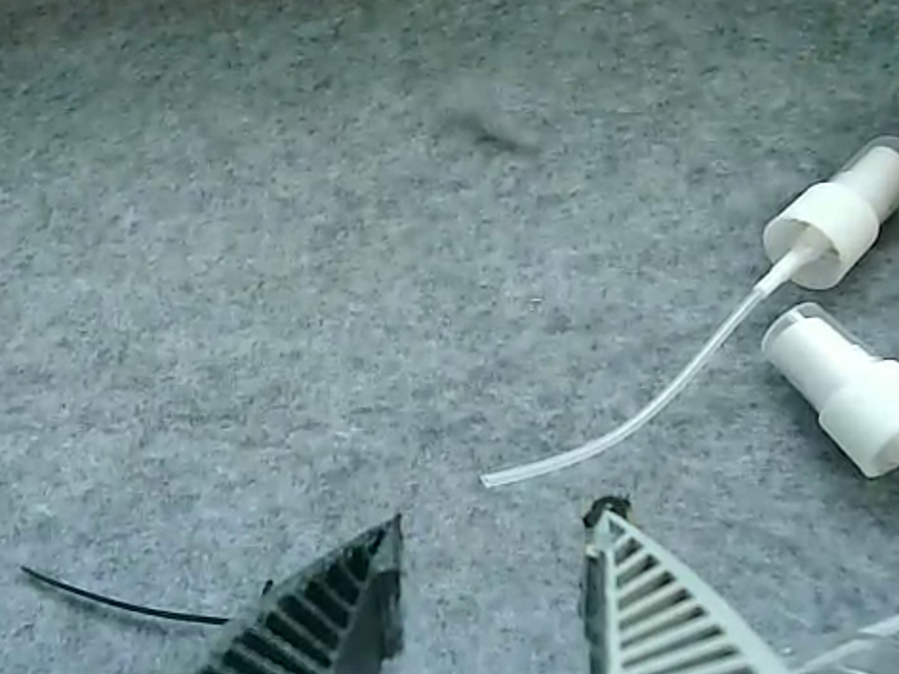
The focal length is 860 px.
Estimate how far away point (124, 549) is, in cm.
23.7
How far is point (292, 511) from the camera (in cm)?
23.1
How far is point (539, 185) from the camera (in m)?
0.267
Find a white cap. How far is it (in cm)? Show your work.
Location: (848, 208)
Edges: (821, 183), (875, 237)
Apparent size = sqrt((875 - 821)^2 + (237 - 183)^2) = 76 px
Real size ≈ 1.9 cm
Depth = focal length * real size / apparent size = 860 * 1.9 / 76 = 21.5 cm
